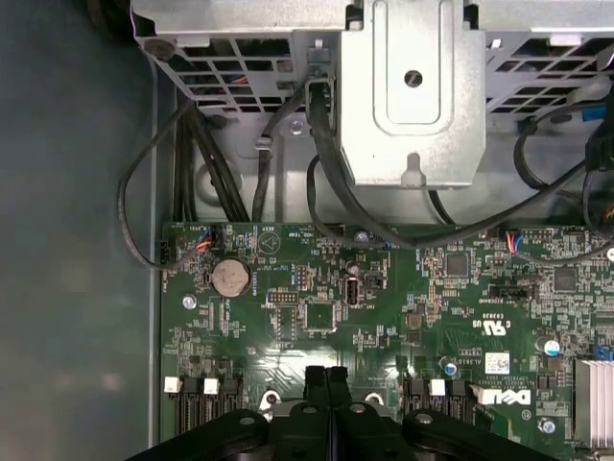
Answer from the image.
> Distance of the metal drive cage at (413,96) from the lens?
0.126 m
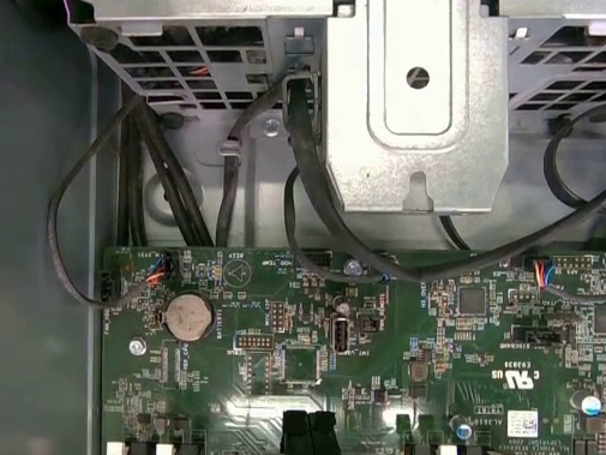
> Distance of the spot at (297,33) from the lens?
0.140 m
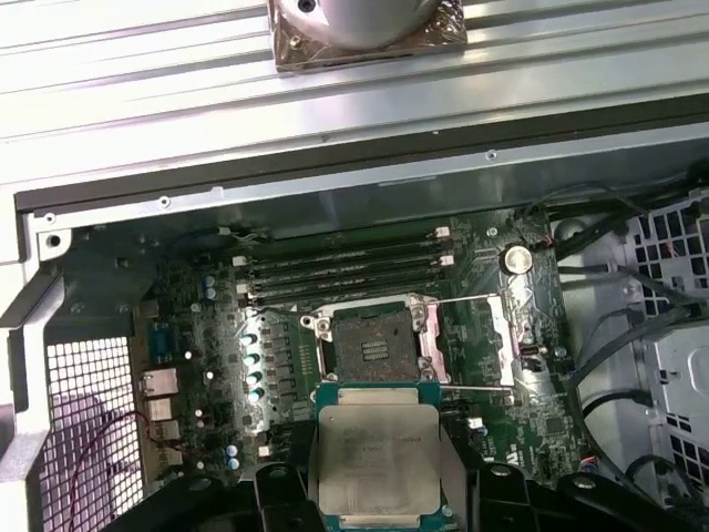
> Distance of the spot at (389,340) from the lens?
0.320 m
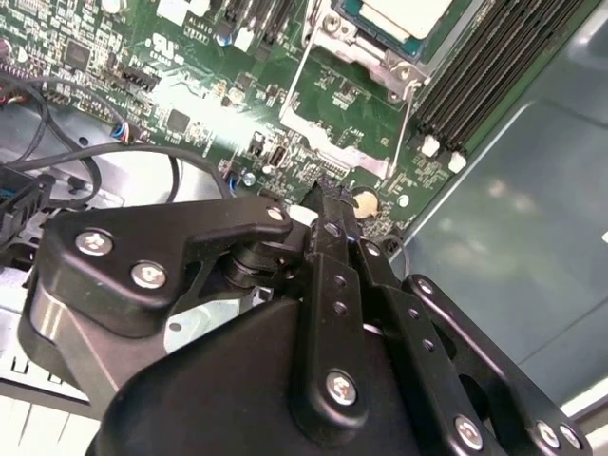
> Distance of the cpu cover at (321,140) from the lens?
0.219 m
